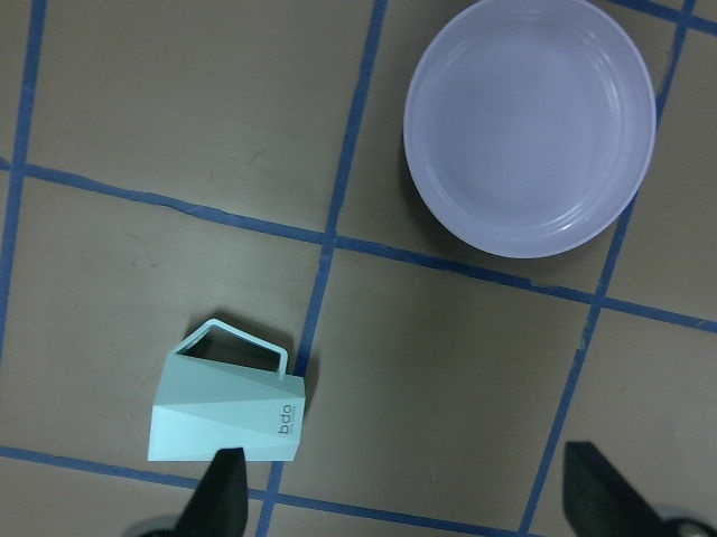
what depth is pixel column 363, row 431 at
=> ~46.1 cm
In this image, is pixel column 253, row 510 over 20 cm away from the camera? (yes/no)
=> yes
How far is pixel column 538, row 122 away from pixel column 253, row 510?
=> ~41.5 cm
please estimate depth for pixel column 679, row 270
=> ~46.0 cm
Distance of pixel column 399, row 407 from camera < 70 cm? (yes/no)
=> yes
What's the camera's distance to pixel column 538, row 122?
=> ~41.9 cm
